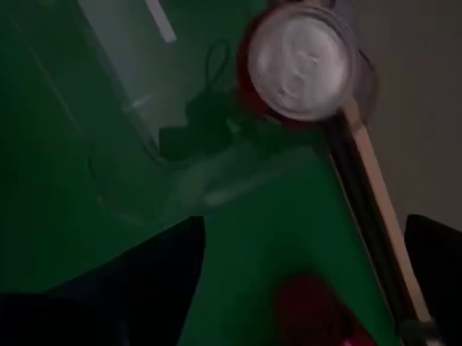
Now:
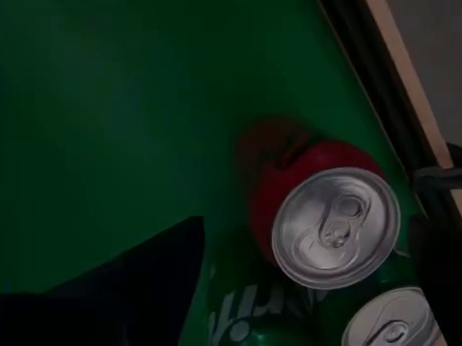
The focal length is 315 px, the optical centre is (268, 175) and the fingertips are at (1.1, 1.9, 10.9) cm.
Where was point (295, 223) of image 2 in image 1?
out of view
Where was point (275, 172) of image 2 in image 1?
out of view
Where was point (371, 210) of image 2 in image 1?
out of view
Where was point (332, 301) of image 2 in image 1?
out of view
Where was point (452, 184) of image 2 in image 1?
[427, 336]
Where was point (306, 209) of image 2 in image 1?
out of view
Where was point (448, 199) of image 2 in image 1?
[424, 345]
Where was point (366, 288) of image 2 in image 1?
out of view
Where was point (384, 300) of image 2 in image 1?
out of view
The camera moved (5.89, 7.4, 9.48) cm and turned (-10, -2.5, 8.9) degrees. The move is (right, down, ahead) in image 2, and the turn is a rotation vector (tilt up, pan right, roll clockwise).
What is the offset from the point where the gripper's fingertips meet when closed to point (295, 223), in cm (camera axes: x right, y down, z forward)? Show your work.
Match in image 1: out of view, so can't triangulate
Depth ~ 12.4 cm
Right of the camera = (x - centre x) * depth / focal length = (295 - 268) * 12.4 / 315 = 1.1 cm
Down from the camera = (y - centre y) * depth / focal length = (223 - 175) * 12.4 / 315 = 1.9 cm
Offset = (right, down, depth) - fingertips = (1.1, 1.9, 12.4) - (1.1, 1.9, 10.9) = (0.0, 0.0, 1.5) cm
If I closed now, would that point be between the fingertips? maybe
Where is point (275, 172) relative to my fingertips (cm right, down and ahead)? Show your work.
Match in image 1: out of view, so can't triangulate
Depth ~ 13.2 cm
Right of the camera = (x - centre x) * depth / focal length = (275 - 268) * 13.2 / 315 = 0.3 cm
Down from the camera = (y - centre y) * depth / focal length = (172 - 175) * 13.2 / 315 = -0.1 cm
Offset = (right, down, depth) - fingertips = (0.3, -0.1, 13.2) - (1.1, 1.9, 10.9) = (-0.8, -2.0, 2.3) cm
If I closed now, would that point be between the fingertips? no
